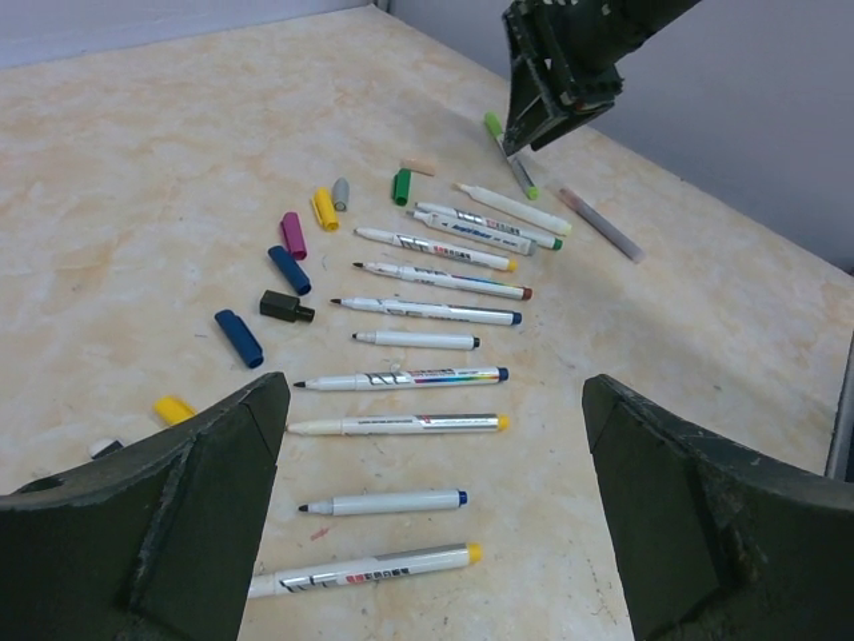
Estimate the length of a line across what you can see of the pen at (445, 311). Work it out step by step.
Physical span ≈ 13.5 cm
Edges: (331, 301), (521, 319)
Span in pixels = √((521 - 331)² + (319 - 301)²) = 191 px
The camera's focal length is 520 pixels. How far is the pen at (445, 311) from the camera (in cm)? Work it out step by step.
Depth = focal length × physical span / span in pixels = 520 × 13.5 / 191 = 36.8 cm
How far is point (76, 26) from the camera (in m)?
0.501
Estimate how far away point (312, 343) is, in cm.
33.2
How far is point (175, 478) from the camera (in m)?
0.086
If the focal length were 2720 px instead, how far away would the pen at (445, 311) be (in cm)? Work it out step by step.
Depth = focal length × physical span / span in pixels = 2720 × 13.5 / 191 = 192.3 cm
